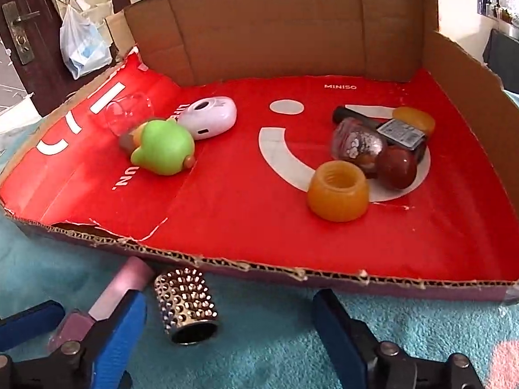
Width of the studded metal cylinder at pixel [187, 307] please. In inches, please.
0.9

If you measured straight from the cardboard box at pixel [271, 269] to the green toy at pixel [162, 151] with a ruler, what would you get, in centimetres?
12.7

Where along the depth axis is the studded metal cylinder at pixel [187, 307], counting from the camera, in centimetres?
11.0

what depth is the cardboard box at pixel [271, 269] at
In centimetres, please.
9.1

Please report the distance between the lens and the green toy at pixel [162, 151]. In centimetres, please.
18.2

